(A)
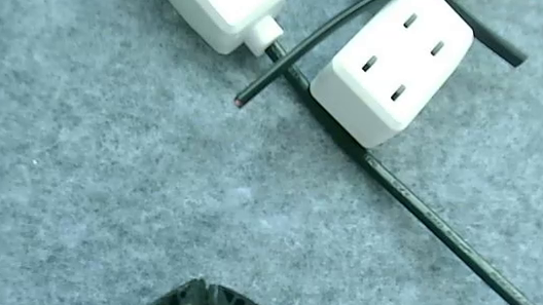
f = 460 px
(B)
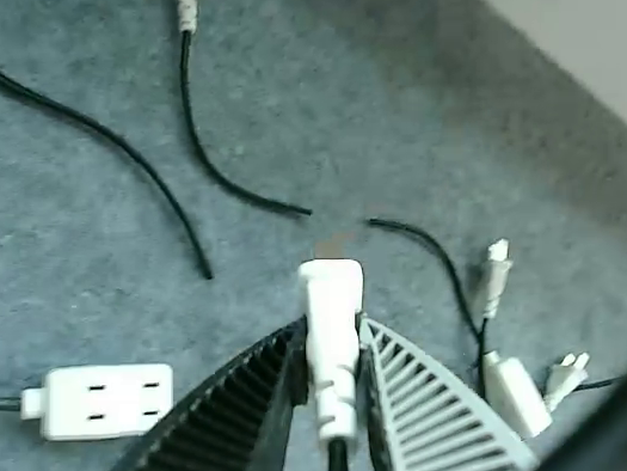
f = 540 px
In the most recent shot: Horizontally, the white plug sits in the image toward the left.
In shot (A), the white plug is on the right.
